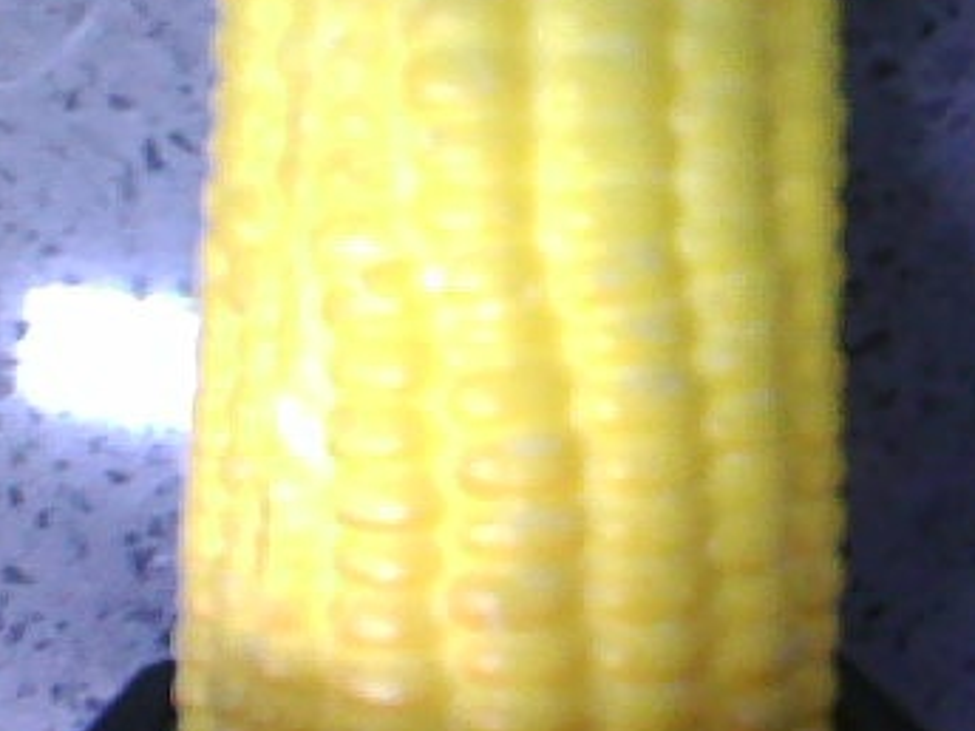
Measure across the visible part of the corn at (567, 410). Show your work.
True span ≈ 4.1 cm
Opposite edges: (196, 410), (840, 410)
Apparent span = 840 − 196 = 644 px
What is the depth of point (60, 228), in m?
0.139
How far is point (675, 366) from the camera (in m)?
0.082
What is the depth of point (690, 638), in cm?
8.3
